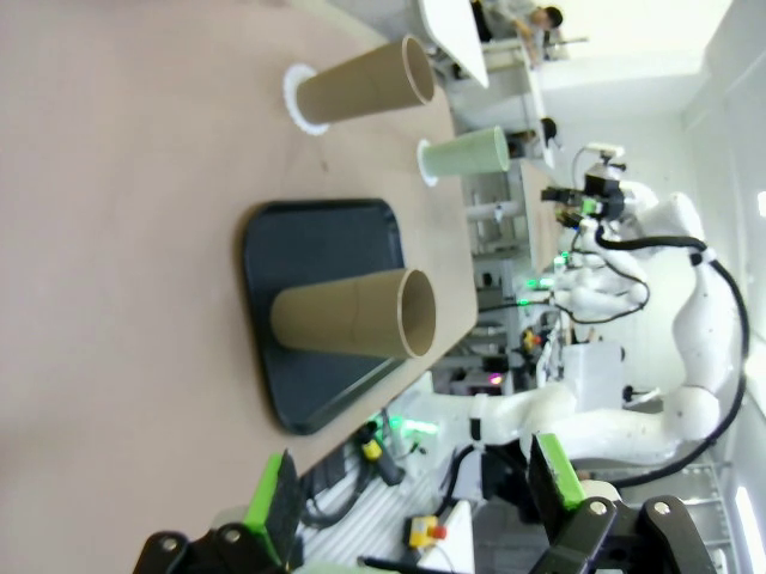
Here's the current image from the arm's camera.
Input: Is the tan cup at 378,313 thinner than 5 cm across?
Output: Nope
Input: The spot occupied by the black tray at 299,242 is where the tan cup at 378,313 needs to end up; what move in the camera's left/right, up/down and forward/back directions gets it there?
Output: Left: 9.4 cm, up: 7.7 cm, forward: 12.8 cm
